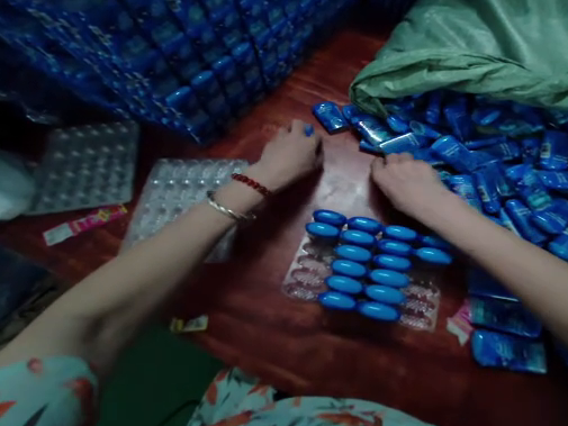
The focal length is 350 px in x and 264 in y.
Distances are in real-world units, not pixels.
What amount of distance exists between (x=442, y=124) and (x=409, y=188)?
158mm

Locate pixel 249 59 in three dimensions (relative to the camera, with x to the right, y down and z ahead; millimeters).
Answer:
(-51, -271, 440)

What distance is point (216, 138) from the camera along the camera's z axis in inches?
20.80

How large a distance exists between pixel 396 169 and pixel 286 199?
0.533 feet

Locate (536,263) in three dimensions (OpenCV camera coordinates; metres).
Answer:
(0.212, 0.057, 0.293)

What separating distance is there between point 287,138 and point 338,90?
0.615 ft

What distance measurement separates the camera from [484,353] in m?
0.383

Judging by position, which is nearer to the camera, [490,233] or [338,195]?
[490,233]

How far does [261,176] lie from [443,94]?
30.8 centimetres

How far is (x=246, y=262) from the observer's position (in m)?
0.476

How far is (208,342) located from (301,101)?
425mm

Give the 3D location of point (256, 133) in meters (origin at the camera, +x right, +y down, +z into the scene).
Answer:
(-0.043, -0.159, 0.536)

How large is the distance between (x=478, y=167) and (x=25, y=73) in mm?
632

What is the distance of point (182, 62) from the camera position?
37.5 cm

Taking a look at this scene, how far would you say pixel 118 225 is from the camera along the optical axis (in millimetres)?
517

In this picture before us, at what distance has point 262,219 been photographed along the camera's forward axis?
48.9 cm

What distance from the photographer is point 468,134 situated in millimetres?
435

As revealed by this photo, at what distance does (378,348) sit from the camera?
0.419 metres

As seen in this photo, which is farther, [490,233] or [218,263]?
[218,263]

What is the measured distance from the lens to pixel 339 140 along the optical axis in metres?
0.516
